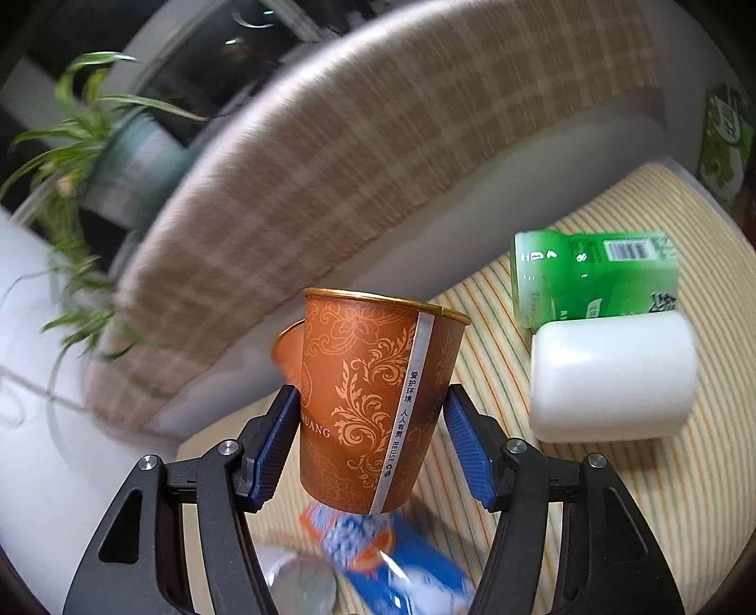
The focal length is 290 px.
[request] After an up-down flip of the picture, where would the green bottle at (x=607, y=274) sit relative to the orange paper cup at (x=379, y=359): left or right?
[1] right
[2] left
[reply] 1
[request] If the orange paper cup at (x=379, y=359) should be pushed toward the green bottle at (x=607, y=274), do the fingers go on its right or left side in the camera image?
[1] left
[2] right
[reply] 1
